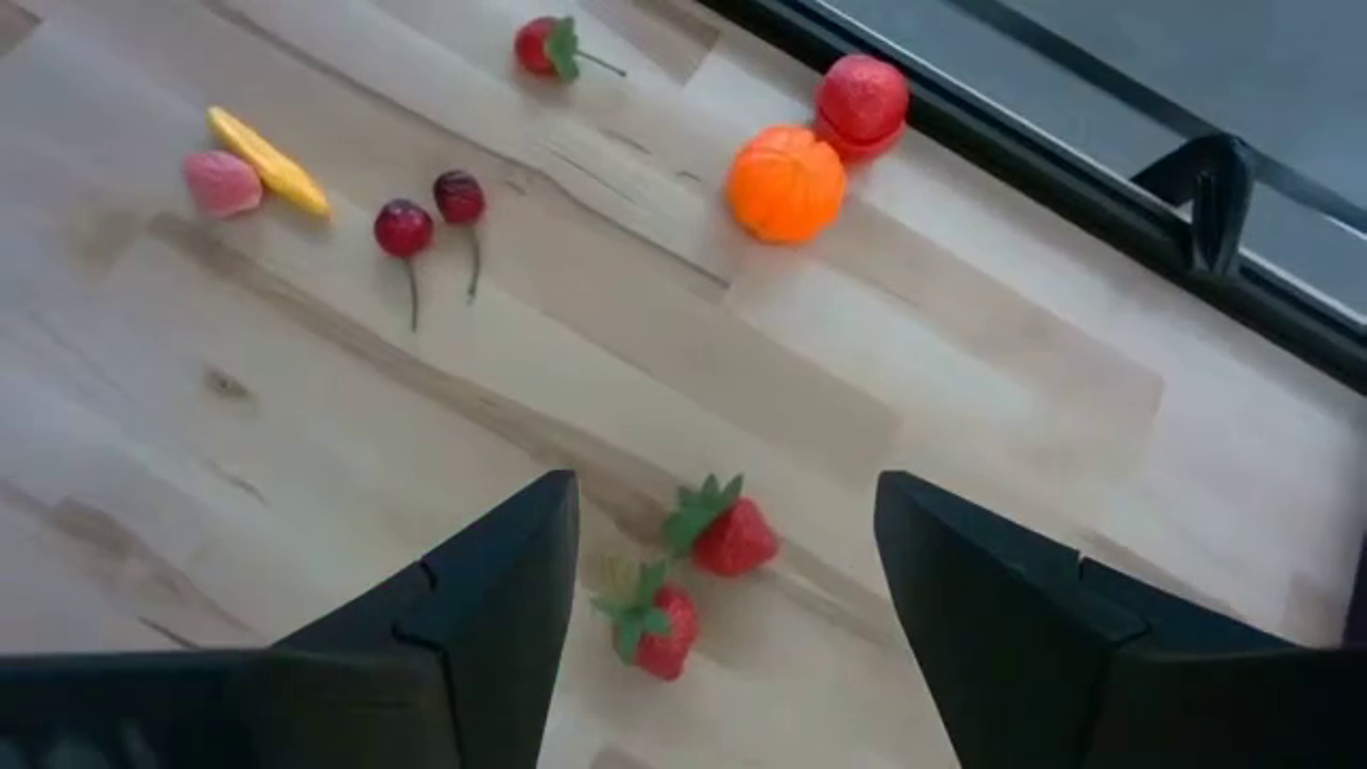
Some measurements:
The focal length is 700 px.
Along the image's vertical axis, the red strawberry at pixel column 547, row 41 is displaced from the orange fruit at pixel column 784, row 184 in this direction: up.
To reach the red strawberry at pixel column 547, row 41, the orange fruit at pixel column 784, row 184 would have to move horizontally in the image, toward the left.
Seen from the camera, the offset of the green leafy cap at pixel column 705, row 503 from the orange fruit at pixel column 784, row 184 is 35 millimeters to the left, 131 millimeters down and 27 millimeters back.
